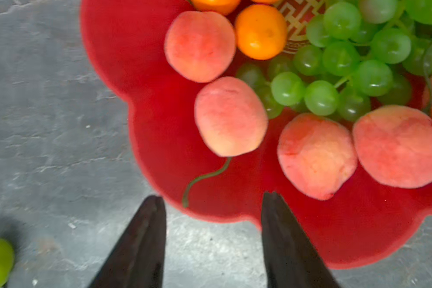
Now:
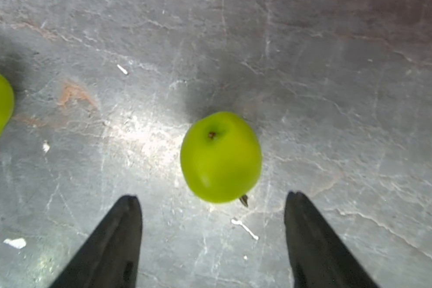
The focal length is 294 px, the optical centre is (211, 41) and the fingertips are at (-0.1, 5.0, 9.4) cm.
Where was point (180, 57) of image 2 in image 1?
[102, 213]
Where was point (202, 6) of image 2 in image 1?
[109, 182]
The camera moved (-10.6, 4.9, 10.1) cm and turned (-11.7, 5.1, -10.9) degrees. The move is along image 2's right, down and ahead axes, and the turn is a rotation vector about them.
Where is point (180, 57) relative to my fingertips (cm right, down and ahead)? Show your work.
Same point in image 1: (102, 213)
Lens distortion: small
Without the rotation = (102, 213) rotated by (11.7, -5.1, 10.9) degrees = (58, 121)
Parallax in x = 58 − 180 = -122 px
Pixels from centre = 58 − 211 = -153 px
Depth = (focal length × move right − pixels from centre × move ahead) / parallax = (294 × (-10.6) − (-153) × 10.1) / (-122) = (-3116.4 − (-1545.3)) / (-122) = -1571.1 / (-122) = 12.9 cm
Right of the camera = (x − centre x) × depth / focal length = (180 − 211) × 12.9 / 294 = -1.4 cm
Down from the camera = (y − centre y) × depth / focal length = (57 − 41) × 12.9 / 294 = 0.7 cm
Offset = (right, down, depth) − fingertips = (-1.4, 0.7, 12.9) − (-0.1, 5.0, 9.4) = (-1.3, -4.3, 3.5) cm
Would closing now pinch that exact spot? no
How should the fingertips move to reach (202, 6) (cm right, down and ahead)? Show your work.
Same point in image 1: (109, 182)
Lens distortion: small
Without the rotation = (109, 182) rotated by (11.7, -5.1, 10.9) degrees = (68, 95)
Parallax in x = 68 − 202 = -134 px
Pixels from centre = 68 − 211 = -143 px
Depth = (focal length × move right − pixels from centre × move ahead) / parallax = (294 × (-10.6) − (-143) × 10.1) / (-134) = (-3116.4 − (-1444.3)) / (-134) = -1672.1 / (-134) = 12.5 cm
Right of the camera = (x − centre x) × depth / focal length = (202 − 211) × 12.5 / 294 = -0.4 cm
Down from the camera = (y − centre y) × depth / focal length = (6 − 41) × 12.5 / 294 = -1.5 cm
Offset = (right, down, depth) − fingertips = (-0.4, -1.5, 12.5) − (-0.1, 5.0, 9.4) = (-0.3, -6.5, 3.1) cm
Would closing now pinch that exact spot? no
